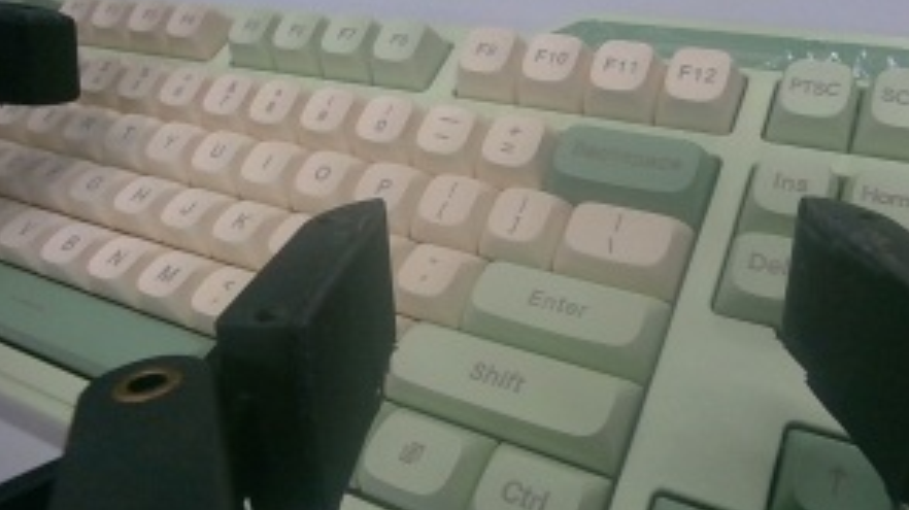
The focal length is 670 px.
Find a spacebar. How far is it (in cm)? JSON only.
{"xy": [26, 310], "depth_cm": 16.7}
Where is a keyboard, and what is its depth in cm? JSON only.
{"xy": [613, 474], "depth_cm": 12.1}
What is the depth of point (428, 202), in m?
0.158
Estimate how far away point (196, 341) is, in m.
0.152
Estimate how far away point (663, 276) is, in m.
0.136
